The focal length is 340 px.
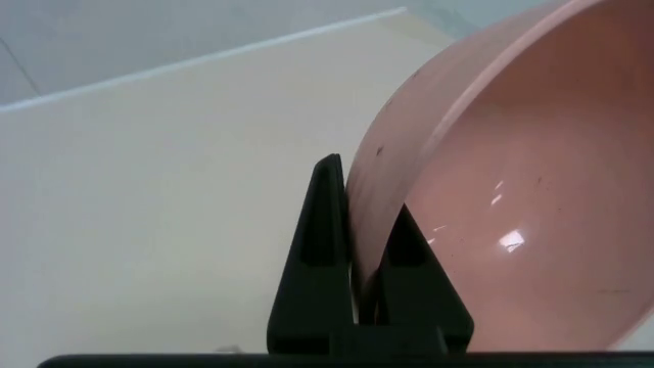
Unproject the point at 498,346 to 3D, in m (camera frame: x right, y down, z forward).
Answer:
(0.075, 0.068, 0.143)

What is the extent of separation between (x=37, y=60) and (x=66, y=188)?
0.607 ft

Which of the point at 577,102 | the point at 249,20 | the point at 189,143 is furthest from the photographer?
the point at 249,20

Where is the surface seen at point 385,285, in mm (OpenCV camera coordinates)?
(13, 21, 72)

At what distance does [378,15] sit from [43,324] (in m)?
0.620

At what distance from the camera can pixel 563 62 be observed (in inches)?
4.72

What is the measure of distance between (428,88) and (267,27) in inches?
19.83

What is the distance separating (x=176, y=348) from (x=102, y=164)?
21.4 centimetres

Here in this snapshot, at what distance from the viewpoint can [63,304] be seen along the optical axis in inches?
10.36

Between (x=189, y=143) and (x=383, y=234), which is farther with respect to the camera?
(x=189, y=143)

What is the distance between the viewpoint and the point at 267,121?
1.331 feet

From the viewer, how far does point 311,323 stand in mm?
65

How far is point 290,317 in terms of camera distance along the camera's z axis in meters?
0.066

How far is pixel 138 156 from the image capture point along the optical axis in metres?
0.357

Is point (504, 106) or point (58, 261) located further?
point (58, 261)

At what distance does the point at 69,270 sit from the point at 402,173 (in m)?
0.321

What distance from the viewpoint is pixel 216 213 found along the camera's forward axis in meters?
0.324

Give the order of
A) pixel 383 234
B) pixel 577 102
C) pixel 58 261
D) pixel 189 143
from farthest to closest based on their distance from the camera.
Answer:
pixel 189 143
pixel 58 261
pixel 577 102
pixel 383 234

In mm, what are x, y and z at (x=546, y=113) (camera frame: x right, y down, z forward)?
(94, -32, 139)

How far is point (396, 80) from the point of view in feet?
1.575

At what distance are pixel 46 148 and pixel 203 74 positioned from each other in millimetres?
200

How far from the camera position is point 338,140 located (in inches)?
15.56

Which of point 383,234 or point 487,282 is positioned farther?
point 487,282
